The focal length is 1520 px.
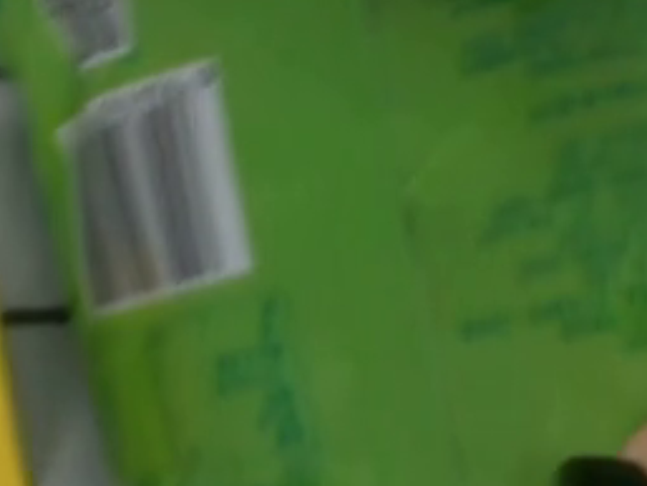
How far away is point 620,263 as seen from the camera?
182 millimetres

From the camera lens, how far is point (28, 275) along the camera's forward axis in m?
0.255

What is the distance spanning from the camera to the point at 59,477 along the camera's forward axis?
254mm

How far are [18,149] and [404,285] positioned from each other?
3.64 inches

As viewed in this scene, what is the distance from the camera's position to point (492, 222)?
0.186 metres

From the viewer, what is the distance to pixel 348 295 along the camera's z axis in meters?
0.193

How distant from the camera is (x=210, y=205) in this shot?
201mm

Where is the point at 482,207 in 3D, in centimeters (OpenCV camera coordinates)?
(1.9, -0.4, 18.7)

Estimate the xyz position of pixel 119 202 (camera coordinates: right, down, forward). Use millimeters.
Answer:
(-28, -6, 209)

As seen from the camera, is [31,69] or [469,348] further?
[31,69]

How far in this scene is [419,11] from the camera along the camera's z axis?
7.54 inches

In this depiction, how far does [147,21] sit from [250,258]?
0.036 m

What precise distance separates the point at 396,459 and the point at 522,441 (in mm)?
16

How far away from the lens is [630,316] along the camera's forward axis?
0.181 meters

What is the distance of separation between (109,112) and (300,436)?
52 millimetres

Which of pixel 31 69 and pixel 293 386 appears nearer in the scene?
pixel 293 386

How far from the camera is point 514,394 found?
18.4 centimetres

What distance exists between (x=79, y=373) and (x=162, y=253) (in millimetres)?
58

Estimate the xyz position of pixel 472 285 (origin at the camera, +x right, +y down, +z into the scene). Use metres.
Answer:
(0.018, 0.005, 0.187)

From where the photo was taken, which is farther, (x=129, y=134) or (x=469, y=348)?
(x=129, y=134)

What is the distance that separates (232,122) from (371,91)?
0.019m
